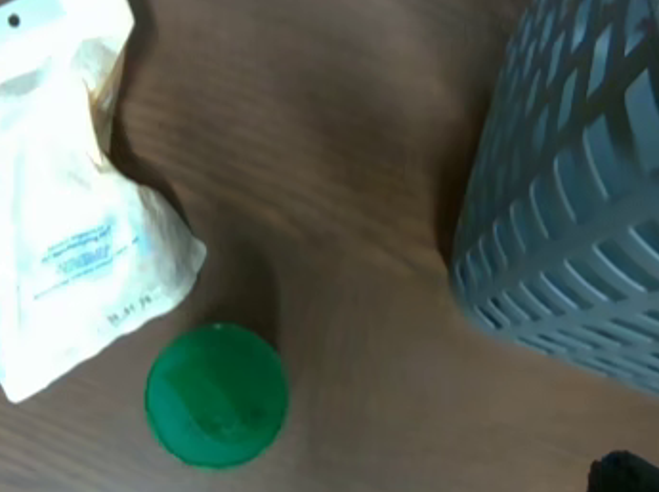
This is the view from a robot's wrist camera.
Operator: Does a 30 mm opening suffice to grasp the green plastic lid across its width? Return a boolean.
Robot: False
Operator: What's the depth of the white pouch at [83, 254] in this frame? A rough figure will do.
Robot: Looks like 334 mm.
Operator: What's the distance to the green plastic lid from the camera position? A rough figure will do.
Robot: I'd estimate 280 mm.
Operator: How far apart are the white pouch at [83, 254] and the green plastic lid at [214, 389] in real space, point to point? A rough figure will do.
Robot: 113 mm or so.
